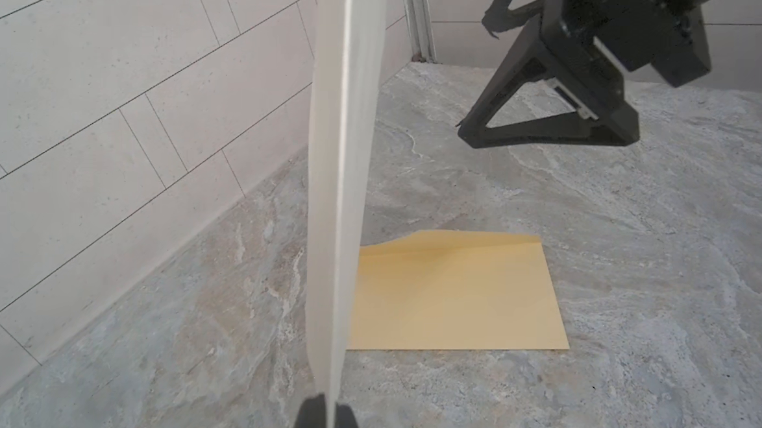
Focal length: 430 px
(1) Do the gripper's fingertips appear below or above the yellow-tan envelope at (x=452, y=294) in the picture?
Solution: Below.
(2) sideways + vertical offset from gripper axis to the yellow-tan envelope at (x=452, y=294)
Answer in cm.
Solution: right 13.3; down 20.0
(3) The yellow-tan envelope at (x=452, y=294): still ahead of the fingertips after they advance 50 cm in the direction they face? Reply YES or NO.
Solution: NO.
